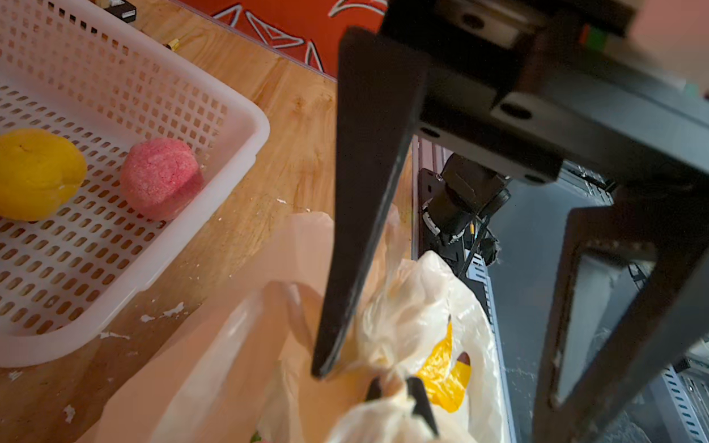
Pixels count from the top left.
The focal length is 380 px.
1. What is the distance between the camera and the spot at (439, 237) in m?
About 0.542 m from the camera.
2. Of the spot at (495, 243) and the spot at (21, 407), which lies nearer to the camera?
The spot at (21, 407) is closest.
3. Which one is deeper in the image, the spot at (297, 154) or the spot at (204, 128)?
The spot at (297, 154) is farther.
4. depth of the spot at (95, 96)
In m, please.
0.413 m or so.
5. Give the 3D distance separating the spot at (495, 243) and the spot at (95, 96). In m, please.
Roughly 0.543 m in a straight line.
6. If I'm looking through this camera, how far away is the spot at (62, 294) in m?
Its depth is about 0.331 m.
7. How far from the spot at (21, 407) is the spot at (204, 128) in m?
Around 0.243 m.
